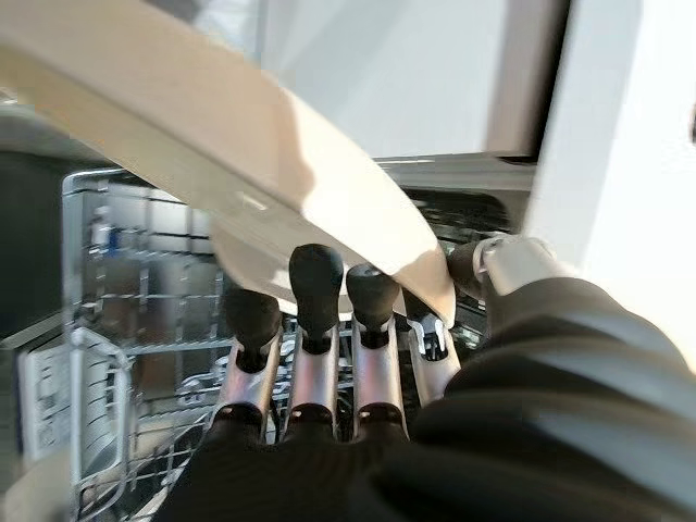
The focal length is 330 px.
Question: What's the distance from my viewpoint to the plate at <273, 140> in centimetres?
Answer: 6.5

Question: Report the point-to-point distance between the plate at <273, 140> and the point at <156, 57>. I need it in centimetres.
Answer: 2.4

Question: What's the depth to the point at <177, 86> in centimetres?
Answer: 6.0

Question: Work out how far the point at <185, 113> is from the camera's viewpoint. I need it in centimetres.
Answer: 6.1

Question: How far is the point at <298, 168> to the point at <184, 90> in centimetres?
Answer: 2.4

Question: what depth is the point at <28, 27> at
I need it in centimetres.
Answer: 5.8

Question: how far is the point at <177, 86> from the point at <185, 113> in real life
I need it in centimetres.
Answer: 0.5

